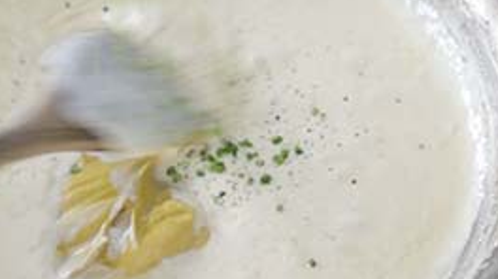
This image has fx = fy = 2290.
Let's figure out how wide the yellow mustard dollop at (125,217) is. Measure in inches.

~2.4 inches

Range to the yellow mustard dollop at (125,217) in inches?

~36.6 inches

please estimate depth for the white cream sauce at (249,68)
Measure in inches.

~39.8 inches

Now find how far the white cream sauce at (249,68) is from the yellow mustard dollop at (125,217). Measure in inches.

~4.6 inches

